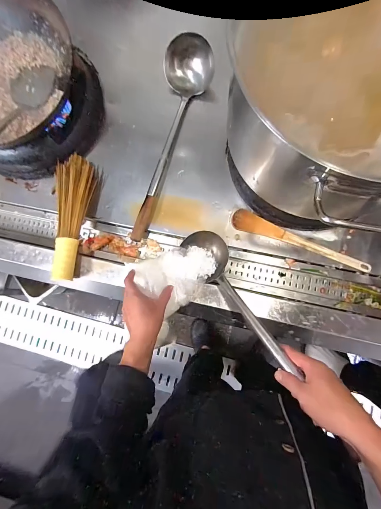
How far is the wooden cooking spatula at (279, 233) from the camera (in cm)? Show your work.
Edges: (231, 218), (370, 265)
Actual size ≈ 35.5 cm
Size in pixels = √((370 - 231)² + (265 - 218)²) = 147 px
Focal length ≈ 250 px
Depth = focal length × actual size / size in pixels = 250 × 35.5 / 147 = 60.4 cm
